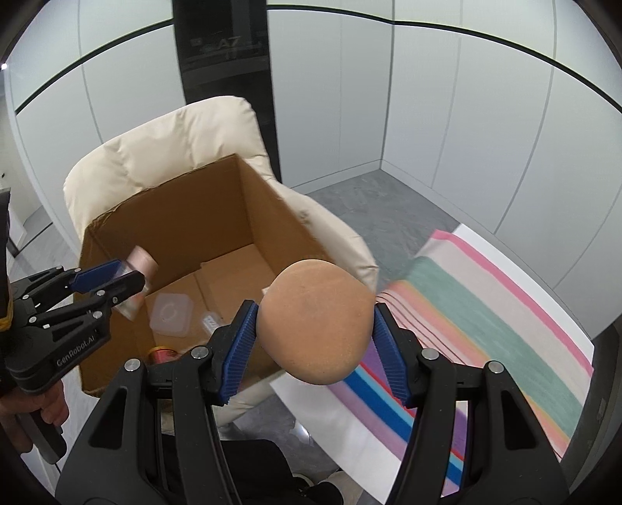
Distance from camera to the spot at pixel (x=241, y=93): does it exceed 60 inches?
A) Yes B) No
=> B) No
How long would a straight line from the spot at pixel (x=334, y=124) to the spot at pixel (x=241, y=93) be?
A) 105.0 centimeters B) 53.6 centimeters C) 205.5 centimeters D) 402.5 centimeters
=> B) 53.6 centimeters
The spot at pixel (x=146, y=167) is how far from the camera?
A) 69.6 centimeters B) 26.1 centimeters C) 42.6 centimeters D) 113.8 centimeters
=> C) 42.6 centimeters
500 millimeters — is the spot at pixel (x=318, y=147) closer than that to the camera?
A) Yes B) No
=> B) No
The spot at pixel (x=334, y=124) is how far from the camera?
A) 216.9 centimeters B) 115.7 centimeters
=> B) 115.7 centimeters
